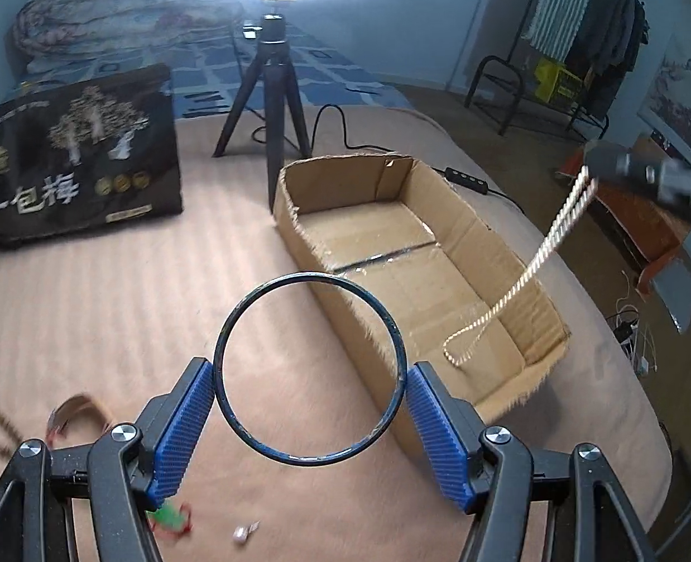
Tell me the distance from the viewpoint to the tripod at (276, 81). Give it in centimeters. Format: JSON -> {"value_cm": 28.6}
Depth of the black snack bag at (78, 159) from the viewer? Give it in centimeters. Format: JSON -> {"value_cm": 22.9}
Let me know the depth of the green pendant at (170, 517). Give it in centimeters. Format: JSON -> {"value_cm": 15.6}
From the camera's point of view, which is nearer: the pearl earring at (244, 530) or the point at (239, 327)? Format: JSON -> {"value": "pearl earring at (244, 530)"}
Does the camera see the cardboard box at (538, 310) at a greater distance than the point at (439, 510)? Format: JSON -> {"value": true}
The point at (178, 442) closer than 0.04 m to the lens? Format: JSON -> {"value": false}
